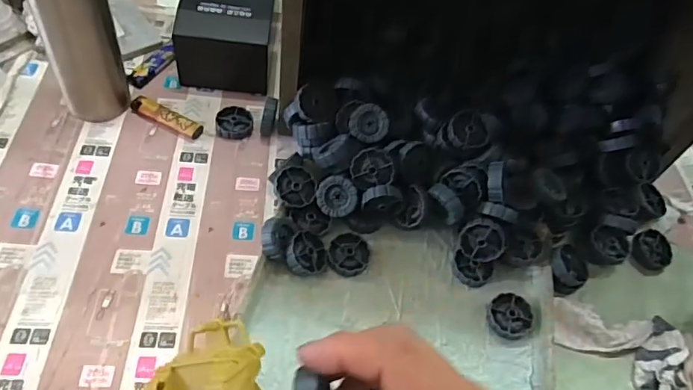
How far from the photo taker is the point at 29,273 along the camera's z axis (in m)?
0.426

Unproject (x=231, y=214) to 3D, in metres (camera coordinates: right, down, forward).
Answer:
(-0.110, 0.018, 0.486)

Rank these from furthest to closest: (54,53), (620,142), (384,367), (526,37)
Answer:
(526,37), (620,142), (54,53), (384,367)

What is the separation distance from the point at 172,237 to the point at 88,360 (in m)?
0.121

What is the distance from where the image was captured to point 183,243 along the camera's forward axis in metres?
0.462

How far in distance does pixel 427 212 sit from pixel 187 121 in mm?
266

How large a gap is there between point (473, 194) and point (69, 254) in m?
0.361

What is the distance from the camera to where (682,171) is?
1.928 feet

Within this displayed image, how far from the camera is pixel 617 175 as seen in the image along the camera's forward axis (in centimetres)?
53.4

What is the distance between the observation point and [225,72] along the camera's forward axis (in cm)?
56.8

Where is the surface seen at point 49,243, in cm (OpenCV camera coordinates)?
(-26.0, 4.2, 44.5)

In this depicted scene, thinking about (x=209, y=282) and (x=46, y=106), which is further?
(x=46, y=106)

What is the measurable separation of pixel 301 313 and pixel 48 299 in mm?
207

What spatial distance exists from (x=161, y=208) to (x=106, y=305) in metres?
0.102

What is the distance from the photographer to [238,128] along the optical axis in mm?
539

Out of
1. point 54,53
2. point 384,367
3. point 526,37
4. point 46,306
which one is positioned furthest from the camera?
point 526,37

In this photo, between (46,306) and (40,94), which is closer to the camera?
(46,306)

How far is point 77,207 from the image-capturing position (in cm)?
46.8

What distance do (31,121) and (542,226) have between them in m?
0.520

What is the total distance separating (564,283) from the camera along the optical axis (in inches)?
18.28

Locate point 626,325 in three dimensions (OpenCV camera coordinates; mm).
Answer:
(253, 118, 461)

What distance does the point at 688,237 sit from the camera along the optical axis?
533 mm

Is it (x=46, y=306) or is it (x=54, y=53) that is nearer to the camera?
(x=46, y=306)
